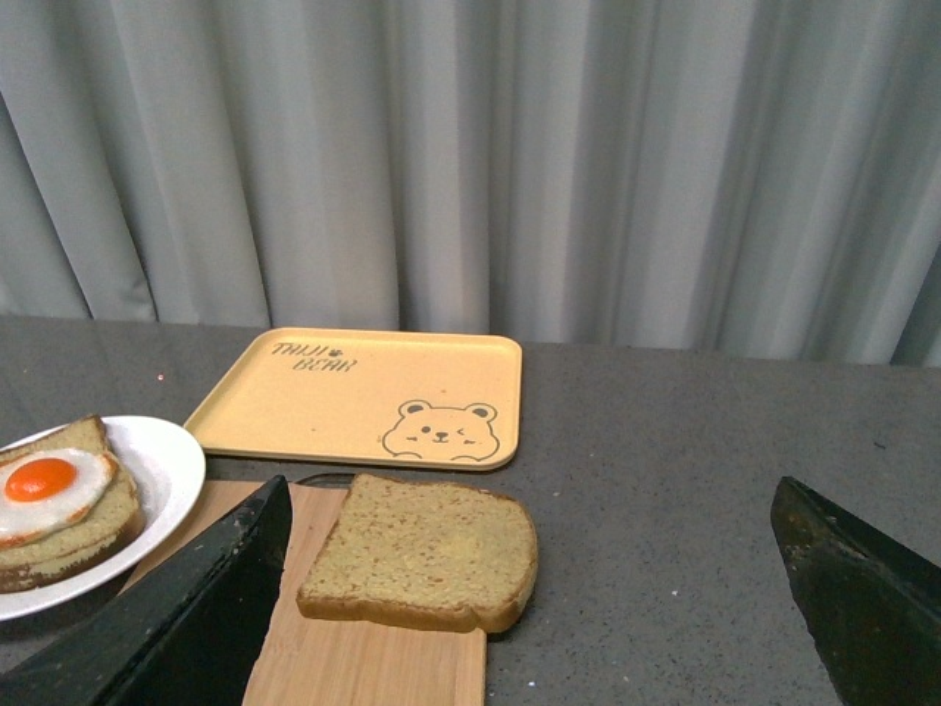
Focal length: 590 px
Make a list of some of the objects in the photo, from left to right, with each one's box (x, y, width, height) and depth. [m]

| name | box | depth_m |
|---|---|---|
| white plate | [0, 416, 206, 205] | 0.478 |
| bread slice | [0, 415, 146, 178] | 0.414 |
| fried egg | [0, 449, 118, 100] | 0.412 |
| wooden cutting board | [126, 481, 361, 225] | 0.341 |
| yellow bear tray | [185, 328, 337, 143] | 0.607 |
| bread slice | [297, 474, 241, 158] | 0.387 |

